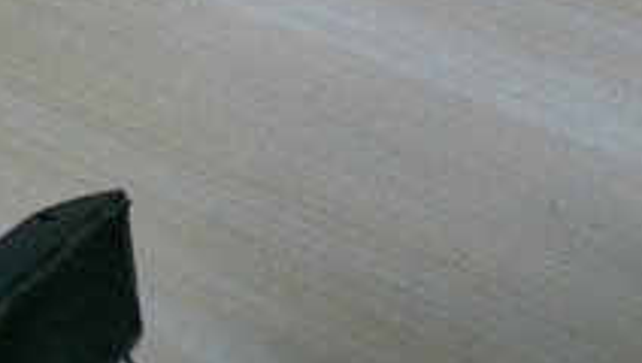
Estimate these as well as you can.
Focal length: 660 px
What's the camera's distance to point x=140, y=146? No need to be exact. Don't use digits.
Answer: Seven inches.
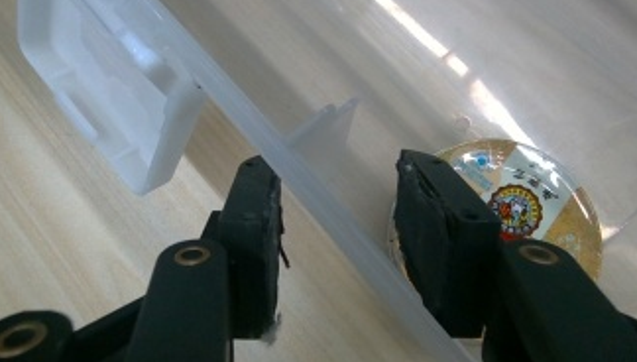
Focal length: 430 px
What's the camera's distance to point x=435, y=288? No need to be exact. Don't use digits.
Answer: Three inches.
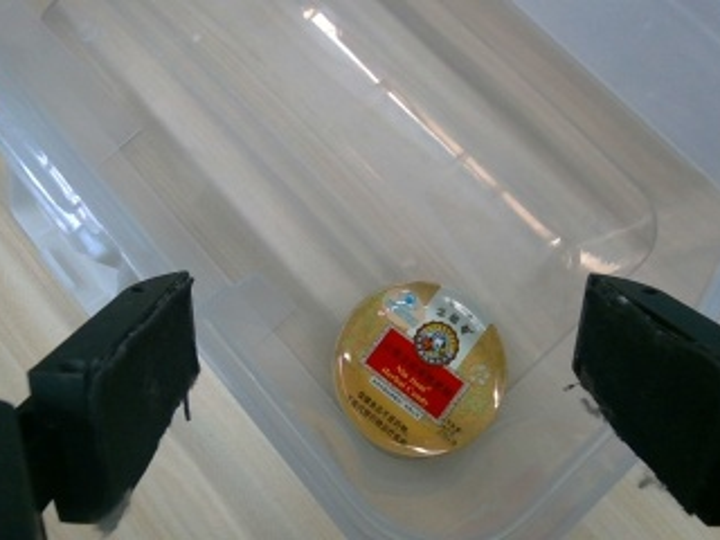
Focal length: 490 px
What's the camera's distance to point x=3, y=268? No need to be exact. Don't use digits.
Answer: Nine inches.
